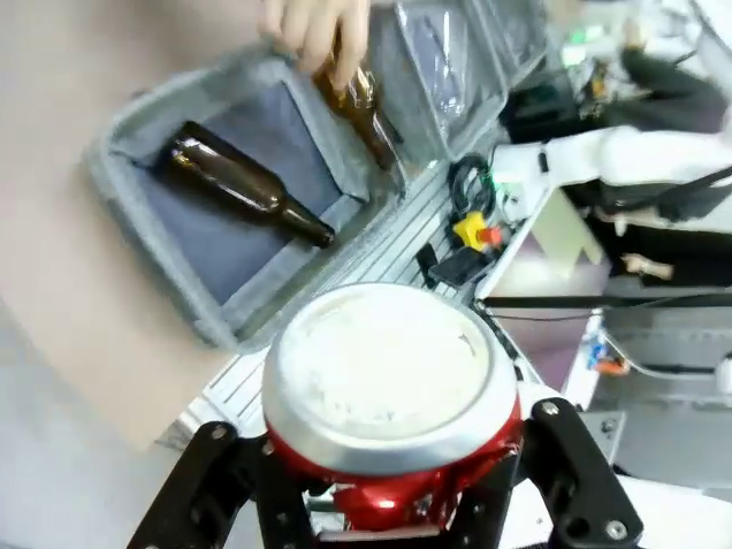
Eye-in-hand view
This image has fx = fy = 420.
Measured from the camera, the closer of the red can at x=389, y=382 and the point at x=661, y=474 is the red can at x=389, y=382.
The 3D distance between the red can at x=389, y=382 and the point at x=567, y=386 comes to 46.8 inches.
From the look of it, the point at x=605, y=154 is 31.3 inches from the camera.
The camera sees the point at x=176, y=275 at a depth of 11.1 inches.
Comparing how far the point at x=39, y=378 and the point at x=414, y=475 are from the camera, the nearer is the point at x=414, y=475.
The estimated distance from the point at x=176, y=275 to the point at x=39, y=378 is 34.7 inches.
